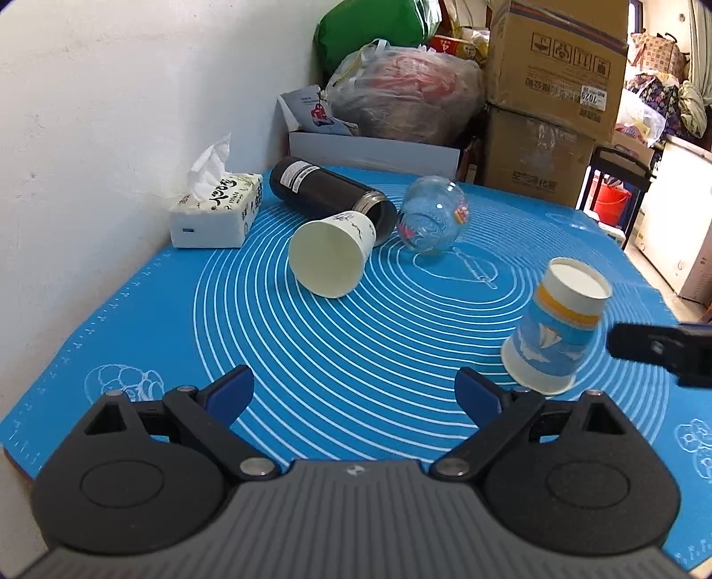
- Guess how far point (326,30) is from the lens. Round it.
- Around 67cm
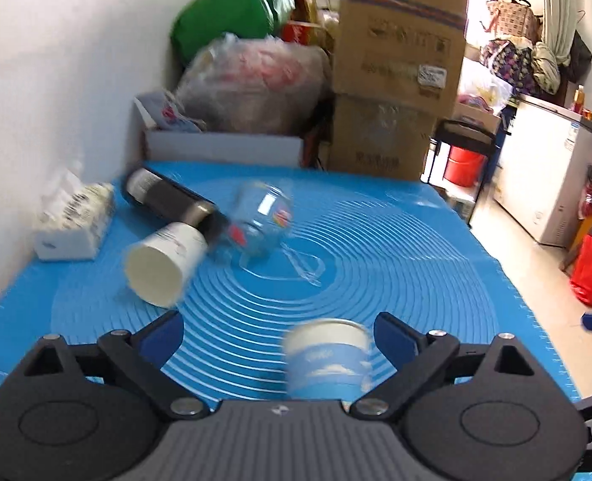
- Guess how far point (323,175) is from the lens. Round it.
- Around 67cm
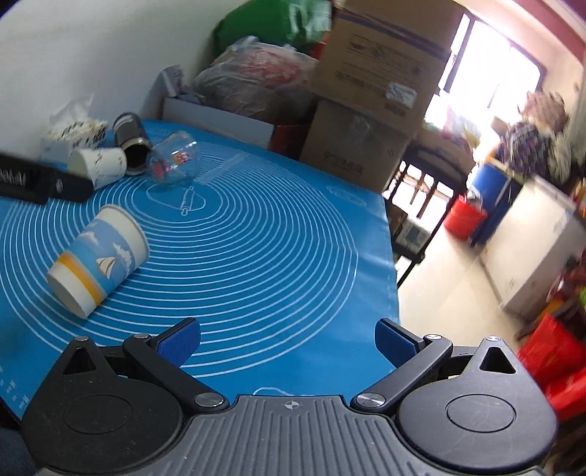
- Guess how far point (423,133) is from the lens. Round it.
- Around 63cm
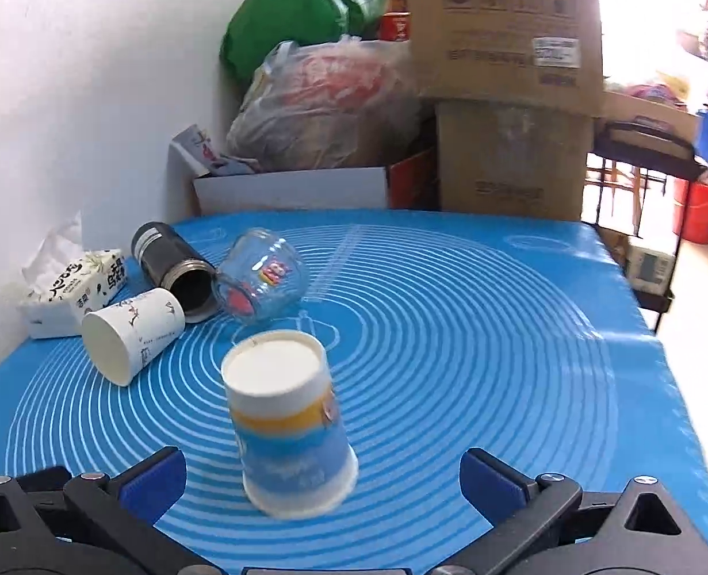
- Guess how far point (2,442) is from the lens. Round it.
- Around 27cm
